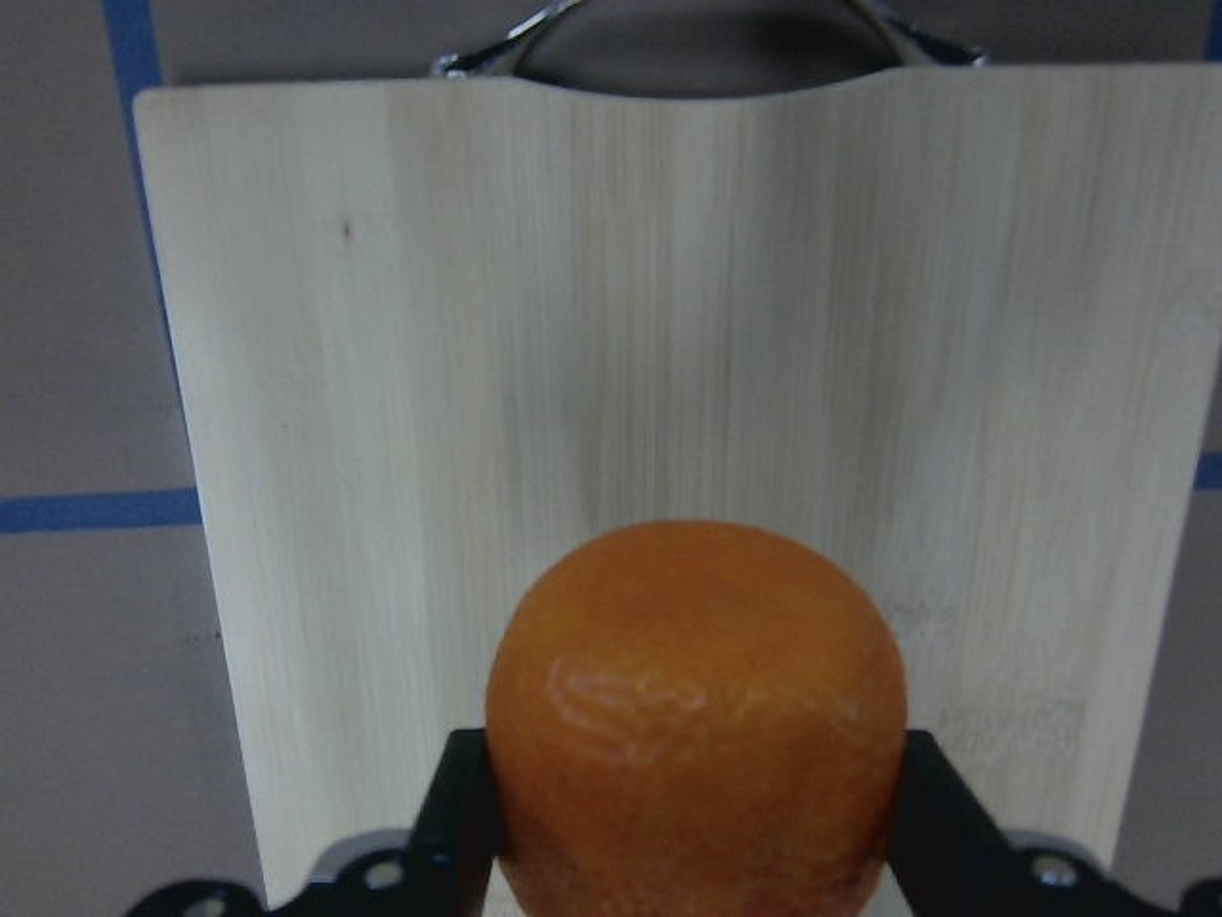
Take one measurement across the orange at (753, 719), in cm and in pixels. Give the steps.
Real size ~ 6.6 cm
Endpoints: (487, 719), (904, 719)
Size in the image = 904 - 487 = 417 px
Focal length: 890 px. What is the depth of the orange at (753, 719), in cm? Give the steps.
Distance from the camera = focal length * real size / size in the image = 890 * 6.6 / 417 = 14.1 cm
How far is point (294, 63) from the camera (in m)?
0.19
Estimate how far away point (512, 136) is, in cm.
19.1
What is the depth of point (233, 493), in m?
0.22
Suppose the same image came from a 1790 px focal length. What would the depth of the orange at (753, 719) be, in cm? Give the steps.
Distance from the camera = focal length * real size / size in the image = 1790 * 6.6 / 417 = 28.3 cm
